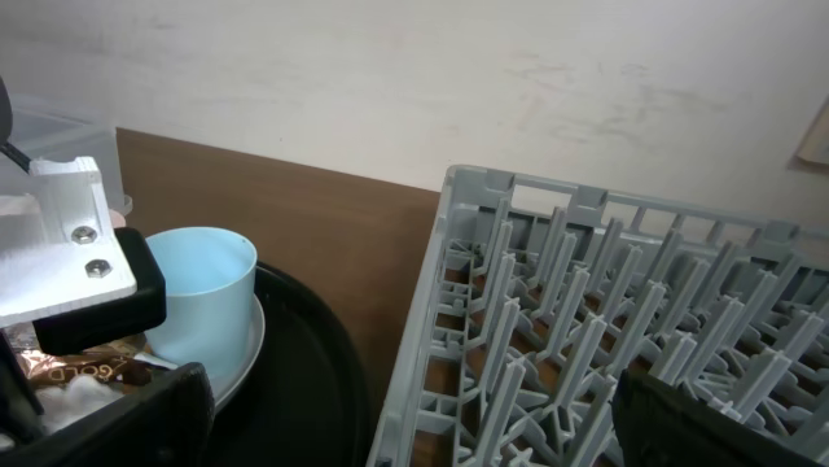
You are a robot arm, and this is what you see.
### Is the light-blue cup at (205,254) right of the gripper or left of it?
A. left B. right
A

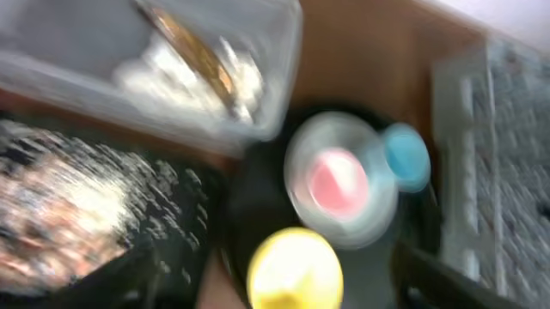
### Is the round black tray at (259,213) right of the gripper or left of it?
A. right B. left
B

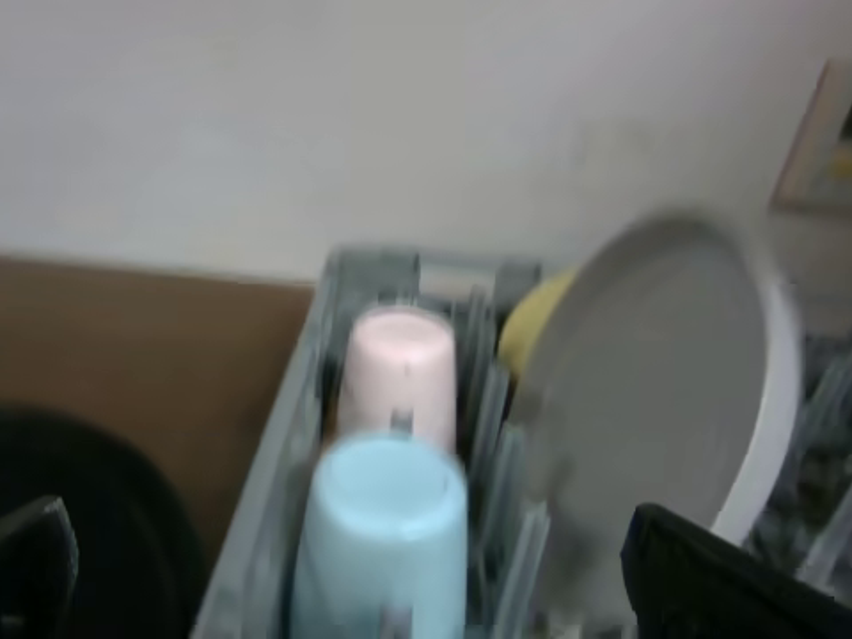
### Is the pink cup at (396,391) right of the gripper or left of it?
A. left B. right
B

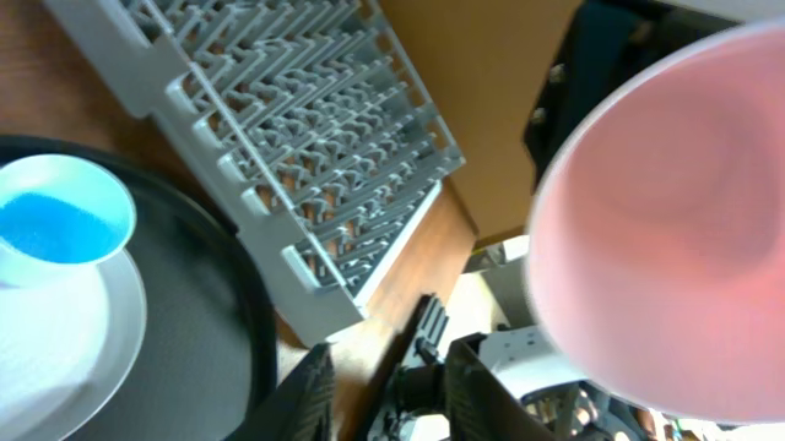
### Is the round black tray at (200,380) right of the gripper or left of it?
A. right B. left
B

